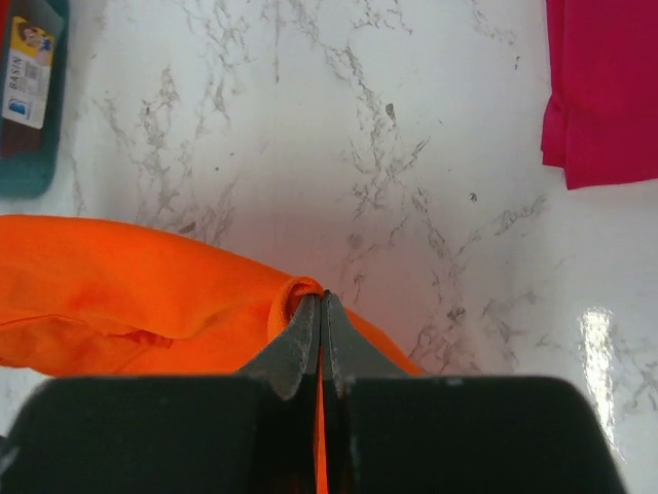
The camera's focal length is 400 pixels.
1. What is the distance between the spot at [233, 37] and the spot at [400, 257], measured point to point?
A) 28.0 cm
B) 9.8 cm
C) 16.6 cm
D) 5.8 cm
A
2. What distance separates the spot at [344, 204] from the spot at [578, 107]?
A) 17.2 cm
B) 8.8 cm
A
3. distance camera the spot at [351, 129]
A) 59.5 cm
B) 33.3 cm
B
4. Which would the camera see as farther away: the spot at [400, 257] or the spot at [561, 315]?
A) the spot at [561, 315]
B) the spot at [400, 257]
B
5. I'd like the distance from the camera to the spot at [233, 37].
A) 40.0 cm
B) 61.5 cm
A
